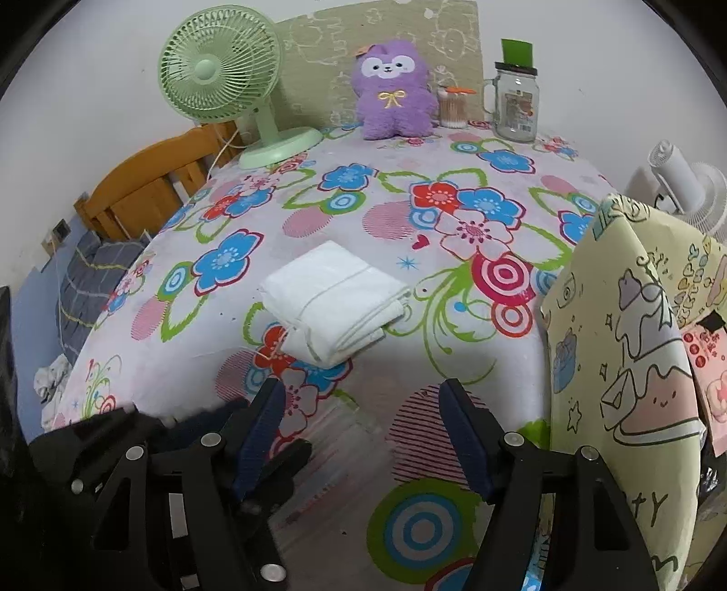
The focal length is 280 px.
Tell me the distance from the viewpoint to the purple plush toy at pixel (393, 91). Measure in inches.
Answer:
13.4
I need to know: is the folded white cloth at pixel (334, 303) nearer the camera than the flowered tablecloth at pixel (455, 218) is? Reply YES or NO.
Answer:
YES
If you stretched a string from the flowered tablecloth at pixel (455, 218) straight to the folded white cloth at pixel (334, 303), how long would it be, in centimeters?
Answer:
14.5
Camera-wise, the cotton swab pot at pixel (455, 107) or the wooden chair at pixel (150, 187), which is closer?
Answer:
cotton swab pot
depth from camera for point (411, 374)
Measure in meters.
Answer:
0.154
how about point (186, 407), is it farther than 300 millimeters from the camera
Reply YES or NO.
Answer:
NO
